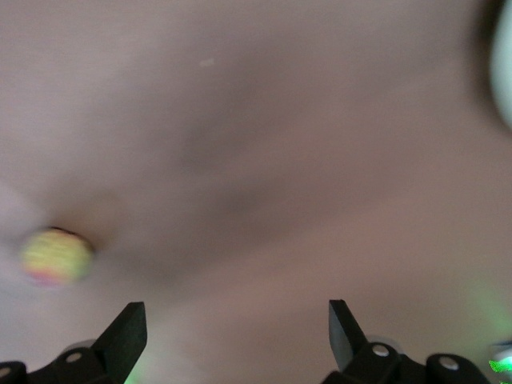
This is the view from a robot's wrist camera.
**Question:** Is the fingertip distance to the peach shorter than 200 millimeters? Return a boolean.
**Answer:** False

